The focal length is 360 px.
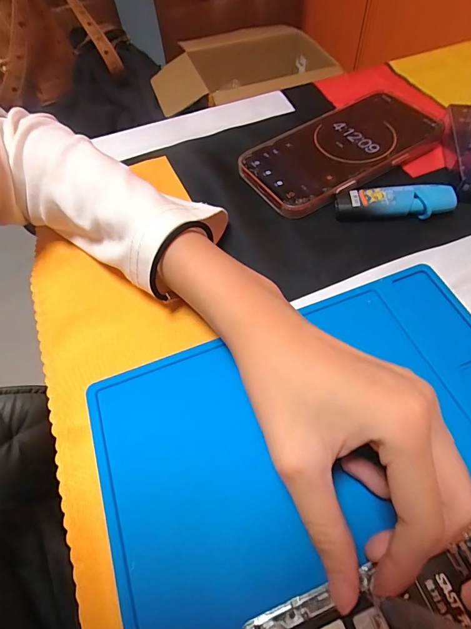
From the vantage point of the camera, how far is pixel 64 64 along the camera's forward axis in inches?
34.51

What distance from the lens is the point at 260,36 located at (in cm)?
86.9

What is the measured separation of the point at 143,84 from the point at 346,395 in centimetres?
99.5

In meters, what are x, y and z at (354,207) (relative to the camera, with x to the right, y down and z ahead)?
(0.087, -0.078, 0.263)

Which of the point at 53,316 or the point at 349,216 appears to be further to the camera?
the point at 349,216

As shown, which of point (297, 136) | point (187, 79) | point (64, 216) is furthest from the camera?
point (187, 79)

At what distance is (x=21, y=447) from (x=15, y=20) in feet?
2.60

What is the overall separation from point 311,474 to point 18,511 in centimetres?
41.1

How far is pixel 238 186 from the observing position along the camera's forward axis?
0.30m

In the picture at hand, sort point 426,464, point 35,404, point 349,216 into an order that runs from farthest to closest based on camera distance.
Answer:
point 35,404 > point 349,216 > point 426,464

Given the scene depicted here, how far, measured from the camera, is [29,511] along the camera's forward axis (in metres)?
0.40

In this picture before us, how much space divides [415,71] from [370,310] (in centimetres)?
31.9

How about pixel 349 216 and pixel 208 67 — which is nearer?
pixel 349 216

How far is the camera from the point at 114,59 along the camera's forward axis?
0.81 metres

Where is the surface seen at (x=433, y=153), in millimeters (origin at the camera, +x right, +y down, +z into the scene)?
(169, -138, 310)

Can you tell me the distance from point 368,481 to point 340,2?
1.35 metres

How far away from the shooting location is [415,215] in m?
0.27

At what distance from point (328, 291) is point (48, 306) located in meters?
0.19

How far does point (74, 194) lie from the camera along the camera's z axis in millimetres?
224

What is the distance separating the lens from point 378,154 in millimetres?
290

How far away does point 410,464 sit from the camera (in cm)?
12.9

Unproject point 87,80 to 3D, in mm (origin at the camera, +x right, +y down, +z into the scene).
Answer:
(-365, -573, 888)

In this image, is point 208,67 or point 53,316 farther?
point 208,67
